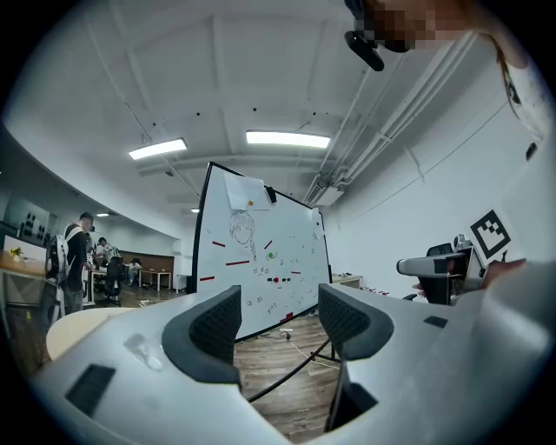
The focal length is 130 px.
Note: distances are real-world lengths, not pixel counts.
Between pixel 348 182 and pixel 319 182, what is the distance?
29.70 inches

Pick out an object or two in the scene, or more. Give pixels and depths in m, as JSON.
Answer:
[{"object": "board", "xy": [261, 261], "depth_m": 0.703}]

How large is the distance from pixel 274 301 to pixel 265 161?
305.2 centimetres

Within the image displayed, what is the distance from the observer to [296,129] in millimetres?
2262

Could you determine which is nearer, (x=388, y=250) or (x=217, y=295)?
(x=217, y=295)

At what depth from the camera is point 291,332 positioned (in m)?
1.836

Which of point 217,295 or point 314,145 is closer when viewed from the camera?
point 217,295

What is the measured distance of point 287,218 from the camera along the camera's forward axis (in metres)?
0.979

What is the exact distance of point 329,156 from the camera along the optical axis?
9.417ft

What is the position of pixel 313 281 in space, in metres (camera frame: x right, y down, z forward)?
(0.269, 0.482, 1.003)

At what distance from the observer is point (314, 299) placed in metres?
0.948

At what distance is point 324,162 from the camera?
7.820ft

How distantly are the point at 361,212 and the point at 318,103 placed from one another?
254.8 centimetres

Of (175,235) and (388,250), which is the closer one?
(388,250)

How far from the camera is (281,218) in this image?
928 mm

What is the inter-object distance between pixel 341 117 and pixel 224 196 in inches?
104.34

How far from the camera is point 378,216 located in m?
2.463

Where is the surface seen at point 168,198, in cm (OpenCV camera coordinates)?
(-419.3, -88.9, 399.9)
